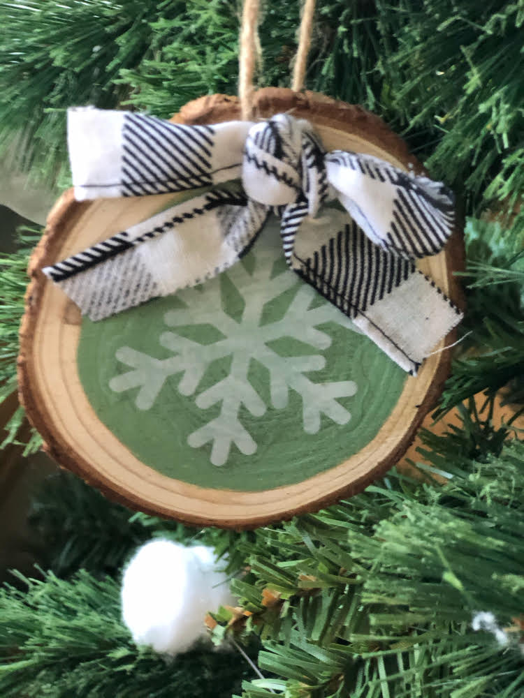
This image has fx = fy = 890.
The z-distance from the camera to the fuzzy white ball at [172, 594] is 214 millimetres.
The depth at the wood slice ornament at [225, 360] is 171 millimetres.
Seen from the camera, the plaid bow at [239, 213] lies at a depth of 163 millimetres.
In this photo, of pixel [177, 353] and pixel [153, 558], the more distant one is pixel [153, 558].
The distance from the camera to pixel [464, 541] is 140 millimetres.
Seen from the camera, pixel [303, 151] lies at a depth of 155 millimetres.
The vector from the fuzzy white ball at [172, 594] to the plaid bow at [239, 213] has a length of 100 millimetres.
